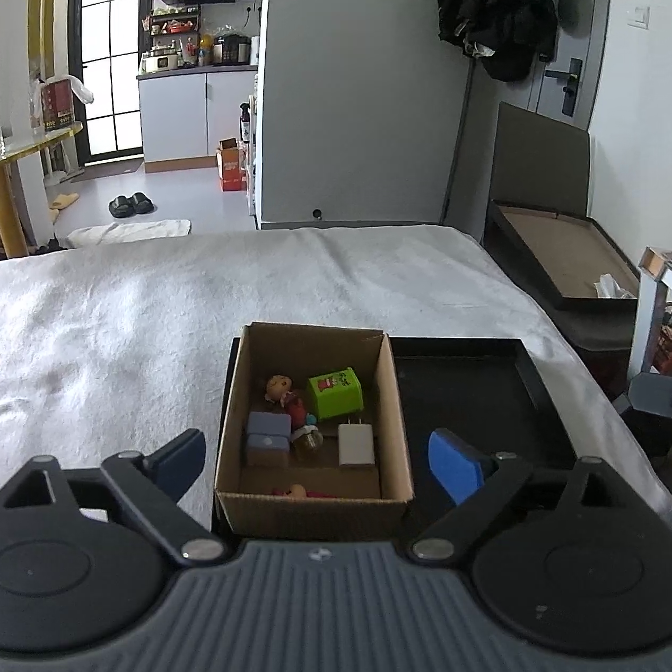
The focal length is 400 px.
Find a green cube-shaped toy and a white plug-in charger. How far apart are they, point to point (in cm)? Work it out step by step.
Green cube-shaped toy: at (336, 392), depth ≈ 39.4 cm
White plug-in charger: at (355, 445), depth ≈ 38.0 cm
Difference in the image plane ≈ 5.5 cm
Depth difference = 39.4 - 38.0 = 1.4 cm
Distance = sqrt(difference in the image plane^2 + depth difference^2) = sqrt(5.5^2 + 1.4^2) = 5.7 cm
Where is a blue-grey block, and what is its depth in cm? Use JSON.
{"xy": [269, 428], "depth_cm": 36.8}
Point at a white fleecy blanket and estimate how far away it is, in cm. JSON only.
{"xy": [122, 326], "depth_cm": 54.9}
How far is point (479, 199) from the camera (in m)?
1.57
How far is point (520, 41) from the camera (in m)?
0.90
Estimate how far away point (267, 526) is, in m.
0.29
